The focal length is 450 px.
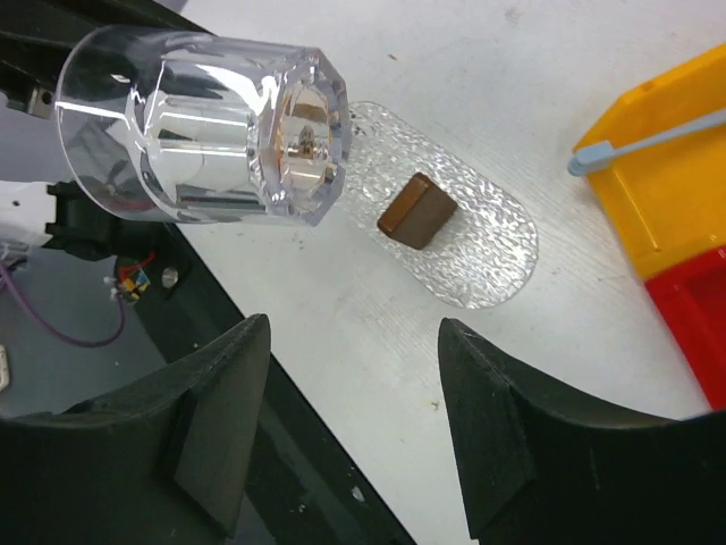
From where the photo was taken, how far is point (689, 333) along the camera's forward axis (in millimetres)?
309

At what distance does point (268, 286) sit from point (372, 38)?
0.317m

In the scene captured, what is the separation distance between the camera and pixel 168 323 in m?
0.618

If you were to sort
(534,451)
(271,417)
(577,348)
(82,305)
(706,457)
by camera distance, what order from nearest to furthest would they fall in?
(706,457)
(534,451)
(577,348)
(271,417)
(82,305)

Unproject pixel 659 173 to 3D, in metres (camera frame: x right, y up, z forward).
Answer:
(0.244, 0.080, 0.361)

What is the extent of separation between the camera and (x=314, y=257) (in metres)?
0.516

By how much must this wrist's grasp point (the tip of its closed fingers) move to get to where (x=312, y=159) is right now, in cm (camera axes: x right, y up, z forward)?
(-1.5, 5.9, 1.4)

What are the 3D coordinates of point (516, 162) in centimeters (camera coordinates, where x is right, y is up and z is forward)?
(14.7, 10.1, 42.0)

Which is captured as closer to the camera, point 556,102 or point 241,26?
point 556,102

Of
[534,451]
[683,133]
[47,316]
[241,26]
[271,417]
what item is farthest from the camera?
[47,316]

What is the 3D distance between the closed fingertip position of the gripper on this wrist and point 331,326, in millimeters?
348

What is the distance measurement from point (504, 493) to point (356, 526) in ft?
1.398

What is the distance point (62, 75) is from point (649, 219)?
364 millimetres

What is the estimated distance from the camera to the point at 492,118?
0.436 m

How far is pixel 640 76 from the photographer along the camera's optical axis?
37.8 cm

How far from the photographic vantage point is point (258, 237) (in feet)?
1.842

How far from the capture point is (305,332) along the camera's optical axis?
1.672ft

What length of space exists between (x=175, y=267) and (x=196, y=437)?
578mm

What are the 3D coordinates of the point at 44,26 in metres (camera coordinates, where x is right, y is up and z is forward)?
(-0.123, 0.095, 0.173)

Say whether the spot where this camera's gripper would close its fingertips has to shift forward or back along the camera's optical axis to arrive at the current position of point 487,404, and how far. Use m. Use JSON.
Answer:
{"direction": "back", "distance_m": 0.056}

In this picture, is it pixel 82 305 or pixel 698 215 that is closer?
pixel 698 215

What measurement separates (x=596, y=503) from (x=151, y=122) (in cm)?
16.5

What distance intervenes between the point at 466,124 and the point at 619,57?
0.141m

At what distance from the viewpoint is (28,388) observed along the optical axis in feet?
2.524

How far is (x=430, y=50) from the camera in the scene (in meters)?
0.478

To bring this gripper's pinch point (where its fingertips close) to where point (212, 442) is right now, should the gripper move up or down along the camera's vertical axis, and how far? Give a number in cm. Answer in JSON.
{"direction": "down", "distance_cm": 1.7}
